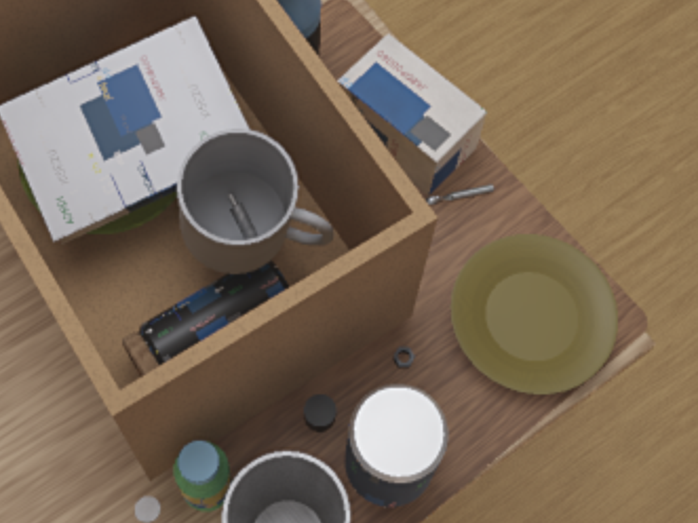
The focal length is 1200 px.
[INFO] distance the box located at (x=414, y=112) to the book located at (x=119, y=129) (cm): 25.5
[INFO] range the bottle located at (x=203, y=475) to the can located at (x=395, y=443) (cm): 14.4
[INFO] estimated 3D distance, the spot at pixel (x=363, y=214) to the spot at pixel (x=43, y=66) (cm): 34.2
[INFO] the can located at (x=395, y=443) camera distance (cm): 90.2
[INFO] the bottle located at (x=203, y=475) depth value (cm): 90.4
